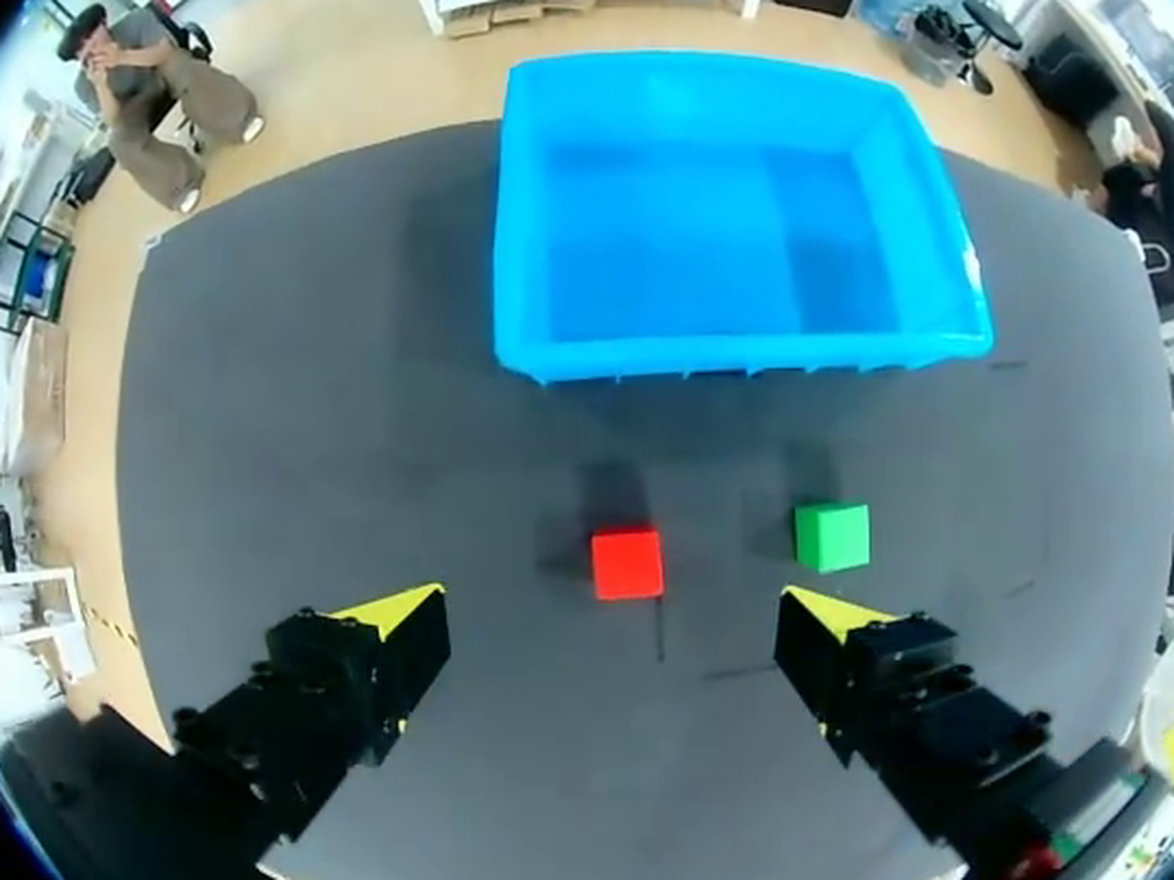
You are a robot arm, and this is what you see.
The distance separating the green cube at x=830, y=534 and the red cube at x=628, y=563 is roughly 9.6 cm.
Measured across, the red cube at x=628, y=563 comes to 3.2 cm.
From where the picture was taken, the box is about 17.1 cm away.
